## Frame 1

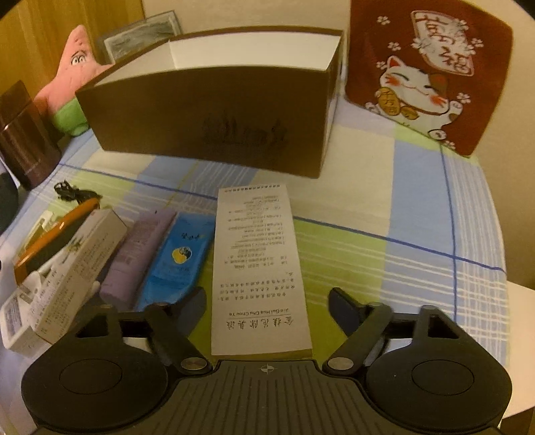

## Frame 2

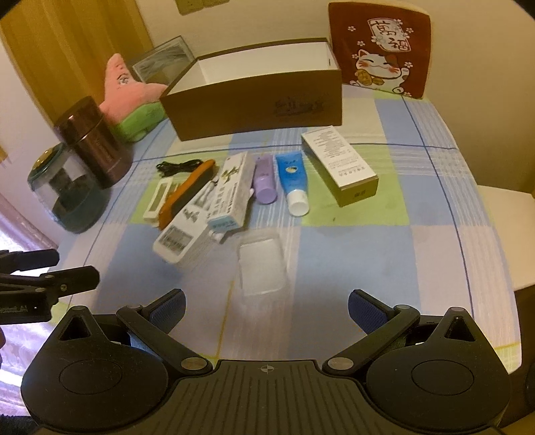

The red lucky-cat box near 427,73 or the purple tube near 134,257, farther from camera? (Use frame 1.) the red lucky-cat box
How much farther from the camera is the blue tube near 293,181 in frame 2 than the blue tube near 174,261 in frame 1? 15.0 cm
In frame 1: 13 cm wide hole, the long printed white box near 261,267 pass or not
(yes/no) yes
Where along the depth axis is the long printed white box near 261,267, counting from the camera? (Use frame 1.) 16.3 cm
